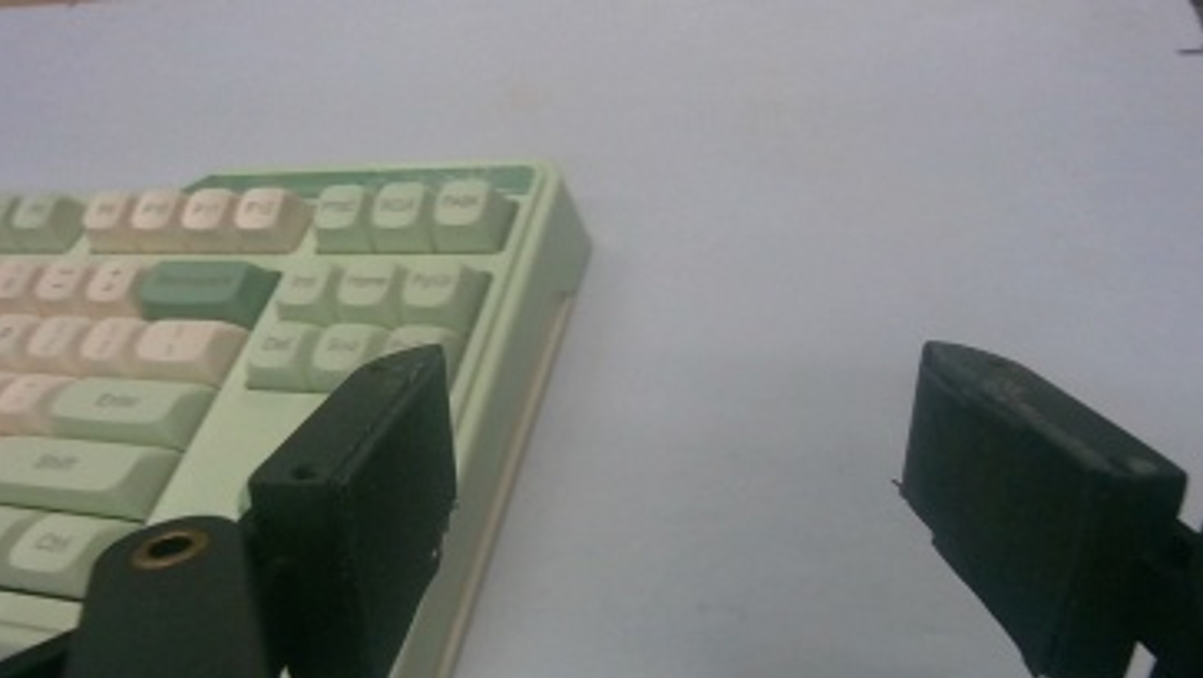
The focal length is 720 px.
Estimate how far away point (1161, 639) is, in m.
0.067
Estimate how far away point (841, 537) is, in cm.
16.0
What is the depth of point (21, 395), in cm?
18.7
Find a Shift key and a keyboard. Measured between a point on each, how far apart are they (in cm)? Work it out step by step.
Shift key: at (64, 474), depth ≈ 16.8 cm
Keyboard: at (156, 319), depth ≈ 19.9 cm
Difference across the image ≈ 4.0 cm
Depth difference = 19.9 - 16.8 = 3.1 cm
Total distance = sqrt(difference across the image^2 + depth difference^2) = sqrt(4.0^2 + 3.1^2) = 5.1 cm
